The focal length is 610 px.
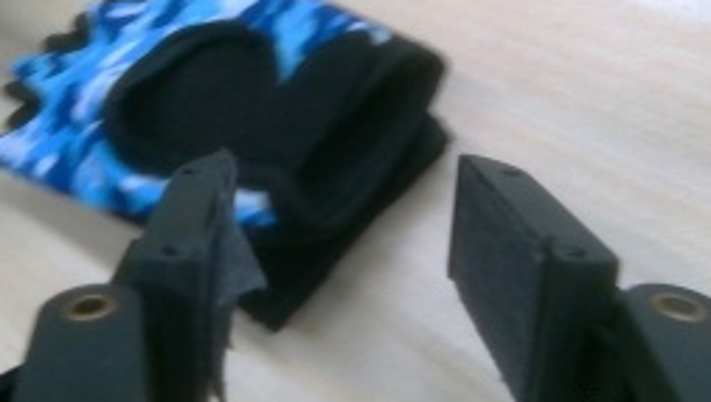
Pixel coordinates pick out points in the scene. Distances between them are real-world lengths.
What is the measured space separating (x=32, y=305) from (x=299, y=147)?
0.087 meters

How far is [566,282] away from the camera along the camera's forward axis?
73mm

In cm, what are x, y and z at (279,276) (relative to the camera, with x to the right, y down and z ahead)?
(-1.9, 1.8, 14.8)

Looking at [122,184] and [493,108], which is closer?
[122,184]

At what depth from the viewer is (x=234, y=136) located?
0.490 ft

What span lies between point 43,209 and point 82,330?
127 mm

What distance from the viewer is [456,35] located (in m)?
0.184

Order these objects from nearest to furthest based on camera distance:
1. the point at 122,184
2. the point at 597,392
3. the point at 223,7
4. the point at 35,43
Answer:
the point at 597,392, the point at 122,184, the point at 223,7, the point at 35,43

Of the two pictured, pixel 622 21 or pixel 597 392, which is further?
pixel 622 21

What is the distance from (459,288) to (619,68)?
101 millimetres

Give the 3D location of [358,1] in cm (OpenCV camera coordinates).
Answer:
(0.1, -6.5, 19.5)

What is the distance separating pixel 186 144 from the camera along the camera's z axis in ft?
0.495

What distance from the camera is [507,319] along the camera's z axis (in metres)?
0.084

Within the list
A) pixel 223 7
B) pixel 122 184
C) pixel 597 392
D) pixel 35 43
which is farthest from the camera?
pixel 35 43

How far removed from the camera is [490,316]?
0.091 metres

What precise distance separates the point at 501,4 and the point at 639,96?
4.8cm

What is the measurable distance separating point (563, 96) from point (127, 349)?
0.142m

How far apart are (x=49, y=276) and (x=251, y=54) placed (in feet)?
0.273

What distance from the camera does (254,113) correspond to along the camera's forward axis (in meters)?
0.149

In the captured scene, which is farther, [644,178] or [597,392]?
[644,178]

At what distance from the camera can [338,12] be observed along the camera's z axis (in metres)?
0.162

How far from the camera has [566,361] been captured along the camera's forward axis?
7.7 centimetres

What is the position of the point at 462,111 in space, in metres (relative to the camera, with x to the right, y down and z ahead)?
(0.029, -0.025, 0.172)
